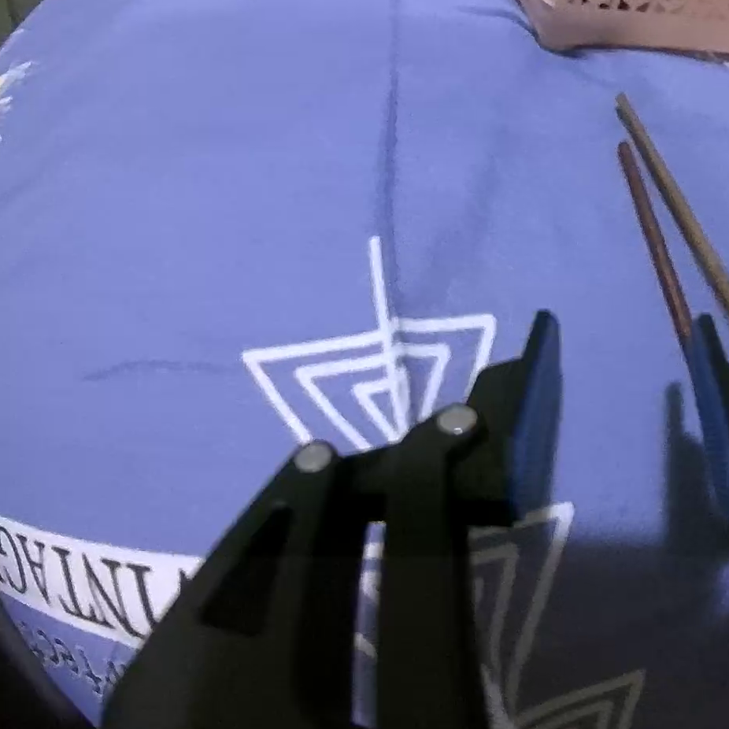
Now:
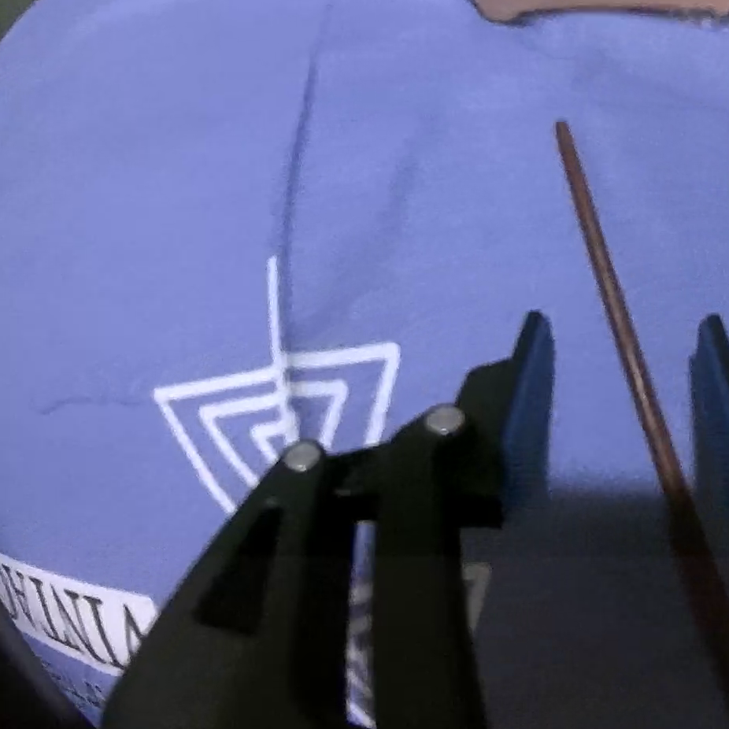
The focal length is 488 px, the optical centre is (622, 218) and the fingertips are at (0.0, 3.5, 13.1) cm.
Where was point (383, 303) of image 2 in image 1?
[475, 285]
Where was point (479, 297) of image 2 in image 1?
[557, 285]
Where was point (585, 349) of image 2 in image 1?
[647, 340]
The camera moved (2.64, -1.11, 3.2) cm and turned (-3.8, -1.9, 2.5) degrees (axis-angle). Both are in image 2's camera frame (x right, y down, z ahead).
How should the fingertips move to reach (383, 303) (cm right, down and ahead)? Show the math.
Match in image 1: (475, 285)
Lens distortion: too large to triangulate
Depth by eye ≈ 12.4 cm
Right of the camera ≈ -6.7 cm
Down from the camera ≈ 2.4 cm
From the fingertips = (right, down, depth) − fingertips = (-6.7, 2.4, 12.4) − (0.0, 3.5, 13.1) = (-6.7, -1.1, -0.7) cm
If I closed now, would that point be between the fingertips? no
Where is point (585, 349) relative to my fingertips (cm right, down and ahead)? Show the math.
Match in image 1: (647, 340)
Lens distortion: small
Without the rotation = (647, 340) rotated by (3.8, 1.9, -2.5) degrees = (667, 305)
Disparity in x = 667 − 585 = 82 px
Pixels from centre = 667 − 622 = 45 px
Depth = (focal length × move right − pixels from centre × move ahead) / disparity = (488 × 2.64 − 45 × 3.2) / 82 = (1288.32 − 144) / 82 = 1144.32 / 82 = 14.0 cm
Right of the camera = (x − centre x) × depth / focal length = (585 − 622) × 14.0 / 488 = -1.1 cm
Down from the camera = (y − centre y) × depth / focal length = (349 − 218) × 14.0 / 488 = 3.8 cm
From the fingertips = (right, down, depth) − fingertips = (-1.1, 3.8, 14.0) − (0.0, 3.5, 13.1) = (-1.1, 0.3, 0.9) cm
If I closed now, would that point be between the fingertips? maybe
